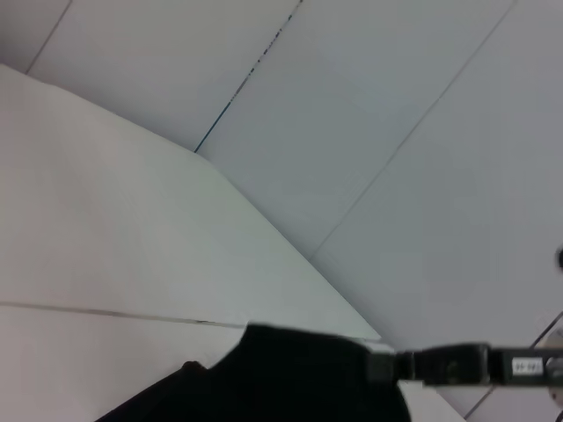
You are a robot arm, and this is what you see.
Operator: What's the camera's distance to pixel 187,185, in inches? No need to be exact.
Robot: It's roughly 35 inches from the lens.
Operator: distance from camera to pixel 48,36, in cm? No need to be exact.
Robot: The depth is 86 centimetres.
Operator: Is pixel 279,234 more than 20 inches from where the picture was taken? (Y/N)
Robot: Y.
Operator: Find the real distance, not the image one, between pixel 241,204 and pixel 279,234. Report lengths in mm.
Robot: 92 millimetres
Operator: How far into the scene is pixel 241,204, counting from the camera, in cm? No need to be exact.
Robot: About 102 centimetres from the camera.
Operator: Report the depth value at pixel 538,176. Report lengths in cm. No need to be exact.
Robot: Depth: 84 centimetres.
